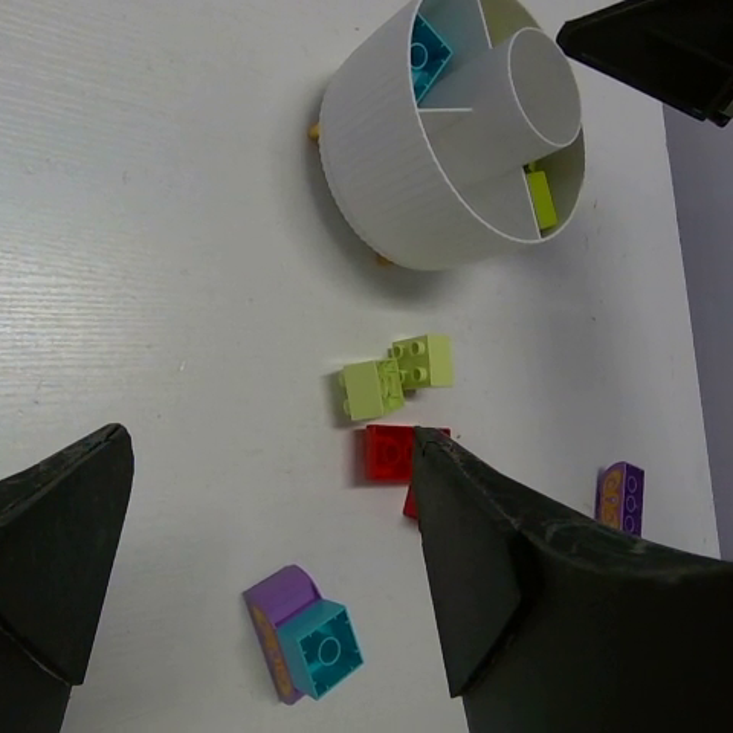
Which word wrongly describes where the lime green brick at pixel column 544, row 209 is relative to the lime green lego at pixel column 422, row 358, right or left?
Left.
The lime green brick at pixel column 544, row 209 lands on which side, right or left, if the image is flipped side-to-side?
Left.
